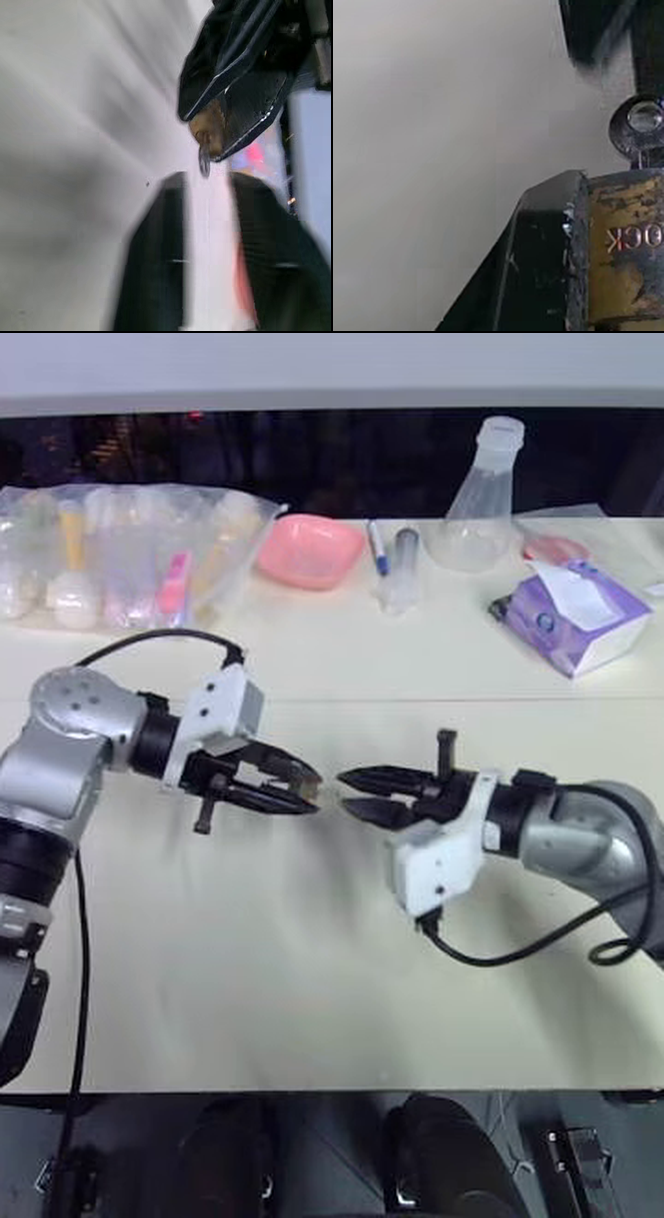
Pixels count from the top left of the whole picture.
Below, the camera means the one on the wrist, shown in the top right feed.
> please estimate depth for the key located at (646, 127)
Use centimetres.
10.0 centimetres
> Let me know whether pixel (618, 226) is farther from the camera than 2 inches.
yes
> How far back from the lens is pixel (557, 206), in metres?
0.083 metres
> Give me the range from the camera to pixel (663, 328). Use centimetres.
8.7 centimetres
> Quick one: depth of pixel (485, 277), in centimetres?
7.5 centimetres
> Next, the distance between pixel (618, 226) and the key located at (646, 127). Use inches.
0.8 inches
